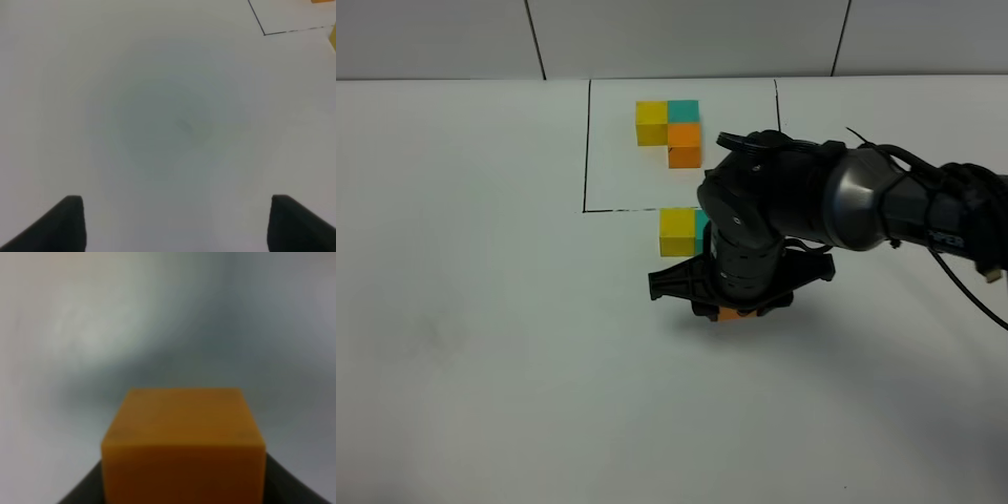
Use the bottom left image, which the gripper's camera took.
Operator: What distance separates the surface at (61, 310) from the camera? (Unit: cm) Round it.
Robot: From the lens, the surface at (61, 310) is about 16 centimetres away.
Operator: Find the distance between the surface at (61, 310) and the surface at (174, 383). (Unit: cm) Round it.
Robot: The actual distance between the surface at (61, 310) and the surface at (174, 383) is close to 7 centimetres.
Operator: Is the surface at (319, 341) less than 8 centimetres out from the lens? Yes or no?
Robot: no
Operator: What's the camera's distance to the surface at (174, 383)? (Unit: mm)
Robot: From the viewpoint of this photo, the surface at (174, 383) is 162 millimetres away.
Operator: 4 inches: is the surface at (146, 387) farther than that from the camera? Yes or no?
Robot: yes
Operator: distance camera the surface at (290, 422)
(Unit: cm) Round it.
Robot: In camera coordinates, the surface at (290, 422) has a depth of 17 centimetres.
